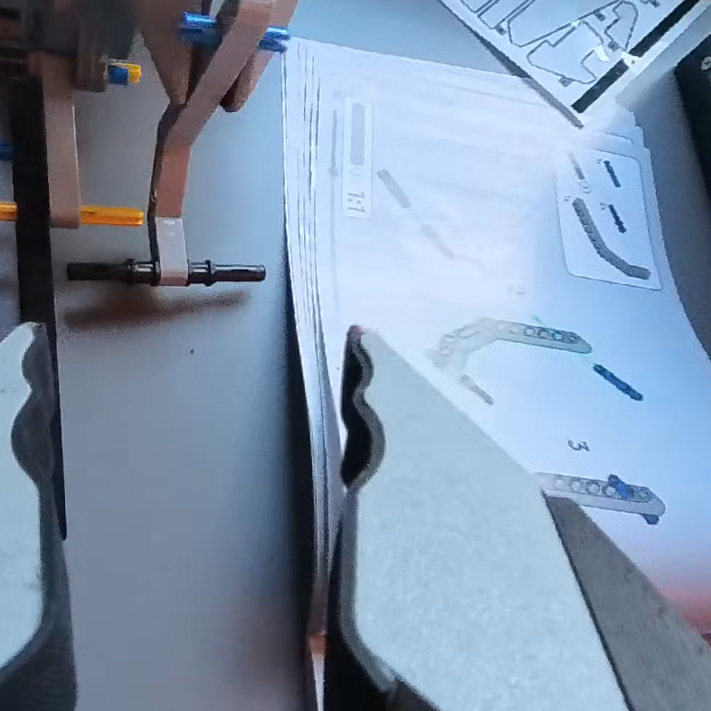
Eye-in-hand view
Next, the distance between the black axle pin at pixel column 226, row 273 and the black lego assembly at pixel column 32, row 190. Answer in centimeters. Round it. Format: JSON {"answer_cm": 6}
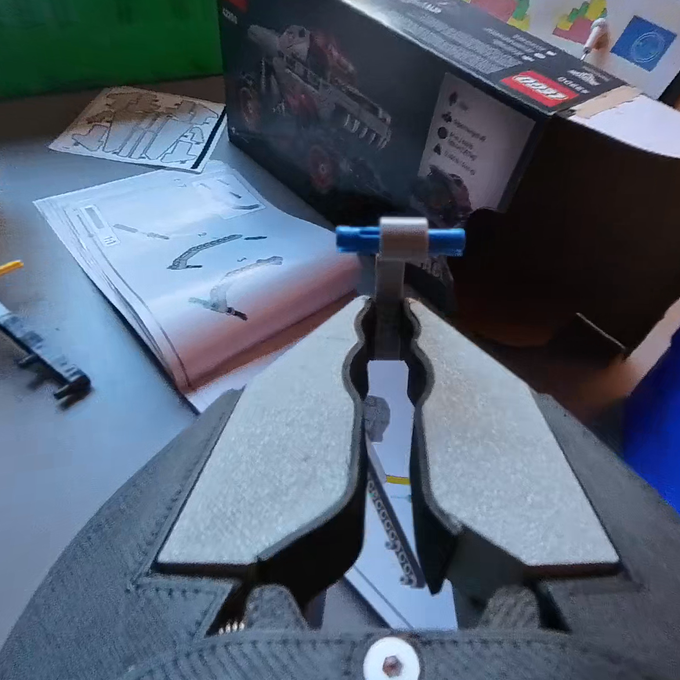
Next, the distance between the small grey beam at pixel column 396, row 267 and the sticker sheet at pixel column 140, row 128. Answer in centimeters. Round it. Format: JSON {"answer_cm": 38}
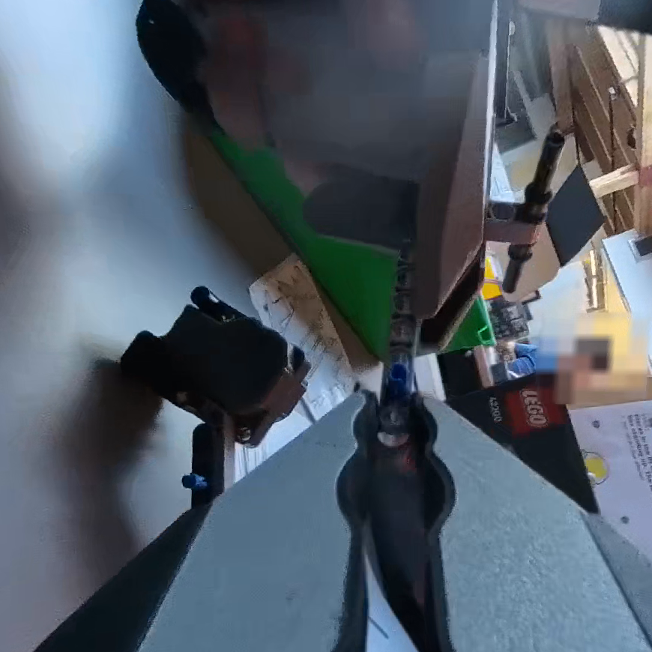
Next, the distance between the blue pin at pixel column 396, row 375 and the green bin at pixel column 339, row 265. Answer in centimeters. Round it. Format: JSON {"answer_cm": 31}
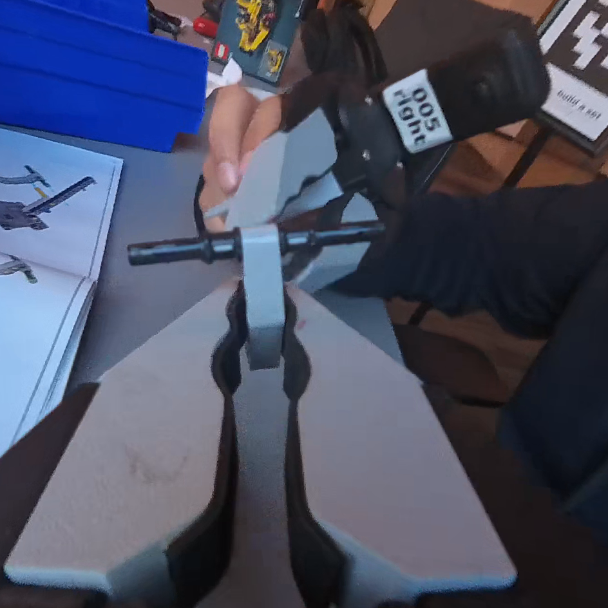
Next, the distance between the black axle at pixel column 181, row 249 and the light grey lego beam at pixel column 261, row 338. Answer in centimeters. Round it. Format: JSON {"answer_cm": 3}
